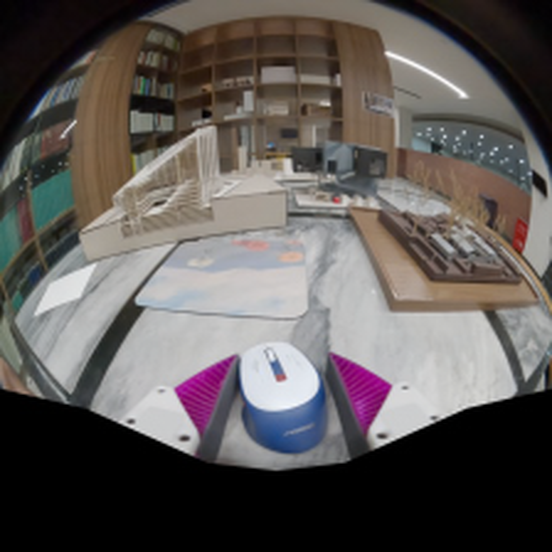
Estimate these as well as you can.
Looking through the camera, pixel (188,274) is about 33.4 centimeters away.
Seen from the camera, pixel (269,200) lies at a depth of 45.2 centimeters.
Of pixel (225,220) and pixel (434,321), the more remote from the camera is pixel (225,220).
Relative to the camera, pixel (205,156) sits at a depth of 39.3 centimeters.
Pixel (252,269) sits 34.4 centimeters from the camera.
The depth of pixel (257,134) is 244.4 centimeters.
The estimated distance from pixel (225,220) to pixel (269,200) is 10.6 centimeters.
